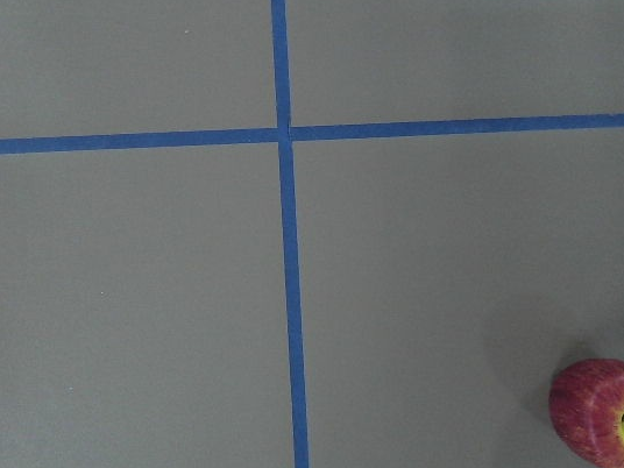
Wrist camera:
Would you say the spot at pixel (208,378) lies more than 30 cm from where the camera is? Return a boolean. true
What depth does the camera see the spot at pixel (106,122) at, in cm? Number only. 36.1
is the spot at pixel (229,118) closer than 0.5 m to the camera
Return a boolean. true
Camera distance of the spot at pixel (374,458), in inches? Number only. 15.2
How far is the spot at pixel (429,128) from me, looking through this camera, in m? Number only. 0.378
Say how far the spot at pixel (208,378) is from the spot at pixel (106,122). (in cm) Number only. 18.9
